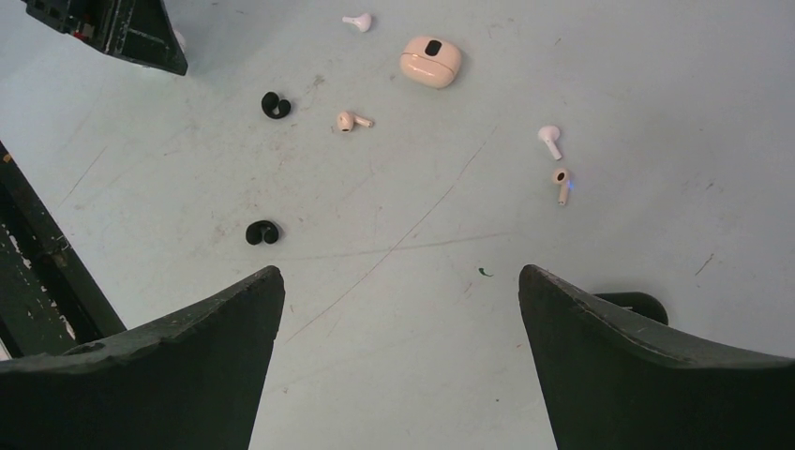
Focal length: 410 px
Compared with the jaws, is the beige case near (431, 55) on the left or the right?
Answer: The answer is right.
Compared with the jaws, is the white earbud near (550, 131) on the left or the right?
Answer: The answer is right.
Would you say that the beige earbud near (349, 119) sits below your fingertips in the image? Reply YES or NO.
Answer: NO.
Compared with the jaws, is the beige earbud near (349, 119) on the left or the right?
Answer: The answer is left.
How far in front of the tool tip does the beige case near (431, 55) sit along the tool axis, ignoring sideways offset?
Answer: Estimated 10.6 inches.
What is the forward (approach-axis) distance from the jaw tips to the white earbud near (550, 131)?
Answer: Roughly 8.2 inches.
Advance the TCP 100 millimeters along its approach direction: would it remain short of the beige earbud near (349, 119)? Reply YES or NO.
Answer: YES
